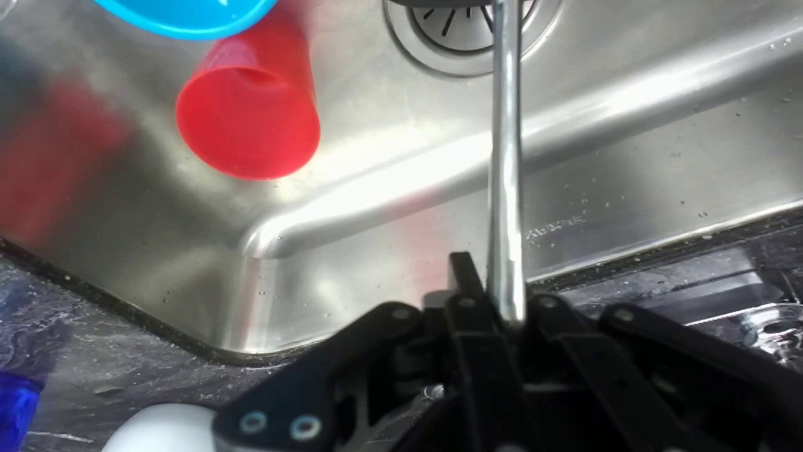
> If the red cup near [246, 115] were pushed straight toward the drain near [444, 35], which way would it move from the camera's view, right or left?
Right
> Working leftmost-first in the camera view, which should be grasped before the other, the red cup or the drain?
The red cup
> If objects in the photo were listed from top to bottom, which of the drain or the red cup would come earlier?
The drain
